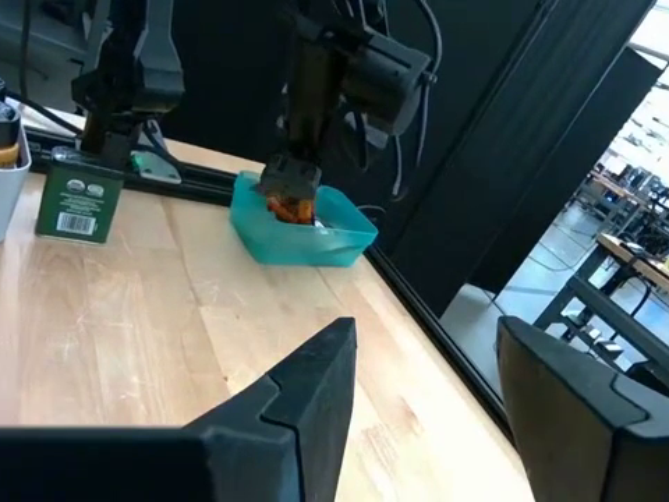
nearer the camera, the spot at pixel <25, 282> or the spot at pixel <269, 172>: The spot at pixel <25, 282>
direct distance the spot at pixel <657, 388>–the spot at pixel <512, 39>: 1740 millimeters
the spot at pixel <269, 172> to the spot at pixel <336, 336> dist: 388 millimeters
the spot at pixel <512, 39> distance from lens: 1369 millimeters
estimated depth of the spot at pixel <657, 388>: 1963 millimeters
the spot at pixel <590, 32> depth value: 1448 millimeters
